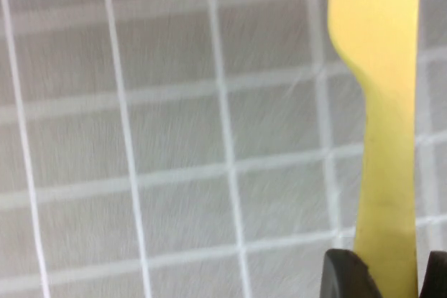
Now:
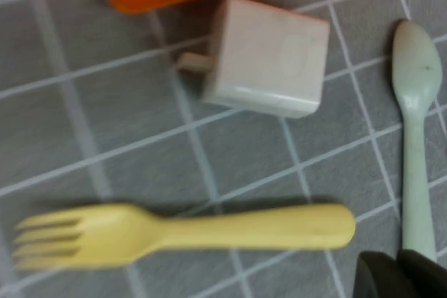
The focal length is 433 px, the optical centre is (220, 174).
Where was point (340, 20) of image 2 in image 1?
out of view
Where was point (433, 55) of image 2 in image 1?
out of view
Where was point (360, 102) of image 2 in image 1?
out of view
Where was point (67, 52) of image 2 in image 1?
out of view
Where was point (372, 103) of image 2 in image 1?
out of view
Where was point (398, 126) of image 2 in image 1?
out of view
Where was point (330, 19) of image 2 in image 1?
out of view
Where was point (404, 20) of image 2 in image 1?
out of view
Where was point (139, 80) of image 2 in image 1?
out of view
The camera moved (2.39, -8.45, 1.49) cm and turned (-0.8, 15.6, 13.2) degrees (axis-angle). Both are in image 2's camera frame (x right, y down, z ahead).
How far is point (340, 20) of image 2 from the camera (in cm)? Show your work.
In image 1: out of view, so can't triangulate
Depth ≈ 26.7 cm
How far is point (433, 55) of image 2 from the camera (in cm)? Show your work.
In image 1: out of view, so can't triangulate
Depth ≈ 27.5 cm
